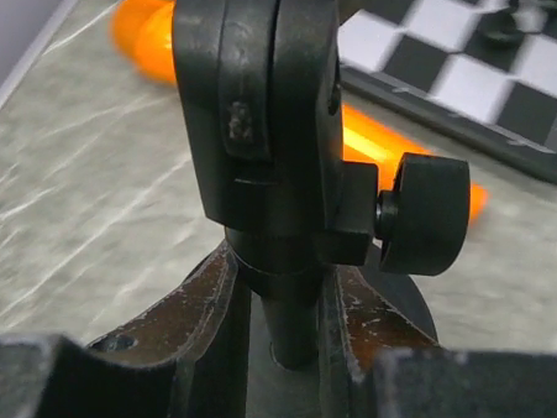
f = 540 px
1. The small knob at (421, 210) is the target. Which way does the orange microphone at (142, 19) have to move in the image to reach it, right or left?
right
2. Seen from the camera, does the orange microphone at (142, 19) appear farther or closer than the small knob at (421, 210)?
farther
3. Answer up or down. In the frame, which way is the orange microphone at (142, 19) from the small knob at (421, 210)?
up
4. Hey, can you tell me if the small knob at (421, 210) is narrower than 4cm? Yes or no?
yes
